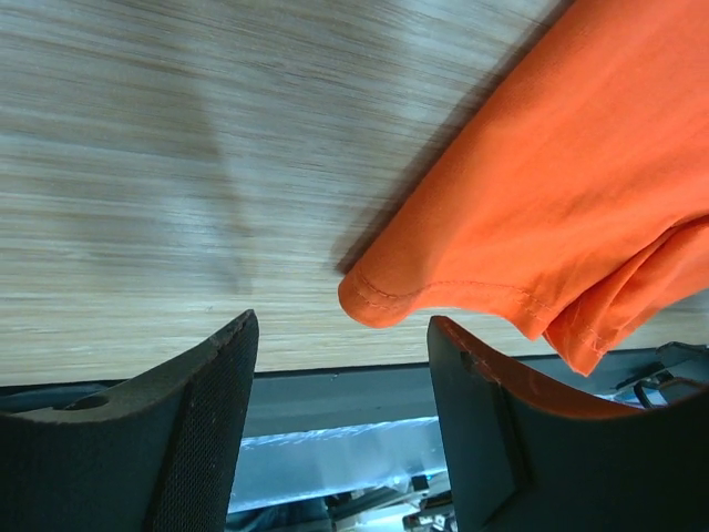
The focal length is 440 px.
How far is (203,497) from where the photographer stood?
0.092m

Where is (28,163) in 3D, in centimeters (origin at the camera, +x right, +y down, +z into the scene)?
(-7.1, -2.3, 9.4)

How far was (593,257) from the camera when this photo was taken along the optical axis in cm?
17.4

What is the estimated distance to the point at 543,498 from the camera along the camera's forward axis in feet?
0.216

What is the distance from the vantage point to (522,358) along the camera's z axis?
0.988 feet

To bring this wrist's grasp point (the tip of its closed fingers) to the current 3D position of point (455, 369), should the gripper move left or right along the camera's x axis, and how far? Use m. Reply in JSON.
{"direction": "right", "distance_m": 0.029}

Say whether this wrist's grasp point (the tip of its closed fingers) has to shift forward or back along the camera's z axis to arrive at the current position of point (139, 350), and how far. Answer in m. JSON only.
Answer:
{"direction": "forward", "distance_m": 0.027}

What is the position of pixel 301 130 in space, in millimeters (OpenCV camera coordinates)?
(-13, -32, 102)

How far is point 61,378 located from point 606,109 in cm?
22.2

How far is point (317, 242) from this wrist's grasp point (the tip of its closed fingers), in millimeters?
30

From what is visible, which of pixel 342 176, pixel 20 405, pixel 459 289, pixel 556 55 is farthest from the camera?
pixel 20 405

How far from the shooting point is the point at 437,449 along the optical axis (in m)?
0.544

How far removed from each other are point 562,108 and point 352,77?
0.175 feet

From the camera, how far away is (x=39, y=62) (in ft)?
0.253

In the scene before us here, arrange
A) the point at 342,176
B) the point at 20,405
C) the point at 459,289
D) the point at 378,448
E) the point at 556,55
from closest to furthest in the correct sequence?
the point at 556,55
the point at 342,176
the point at 459,289
the point at 20,405
the point at 378,448

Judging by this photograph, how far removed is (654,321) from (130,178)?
1.079ft

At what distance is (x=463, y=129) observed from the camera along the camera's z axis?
0.358 feet

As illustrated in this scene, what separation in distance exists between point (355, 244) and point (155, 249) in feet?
0.201

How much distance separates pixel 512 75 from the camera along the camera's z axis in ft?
0.323

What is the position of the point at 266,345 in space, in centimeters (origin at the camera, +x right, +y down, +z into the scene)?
(-4.0, 3.5, 19.7)

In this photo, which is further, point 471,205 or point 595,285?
point 595,285

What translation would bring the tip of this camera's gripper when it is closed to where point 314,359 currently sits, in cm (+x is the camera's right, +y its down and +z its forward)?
(-1.8, 2.8, 7.4)

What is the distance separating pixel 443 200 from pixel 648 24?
0.191ft

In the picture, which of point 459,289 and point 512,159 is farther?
point 459,289

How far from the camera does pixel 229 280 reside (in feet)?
0.484

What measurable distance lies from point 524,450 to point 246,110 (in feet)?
0.280

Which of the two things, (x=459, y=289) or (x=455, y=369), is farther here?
(x=459, y=289)
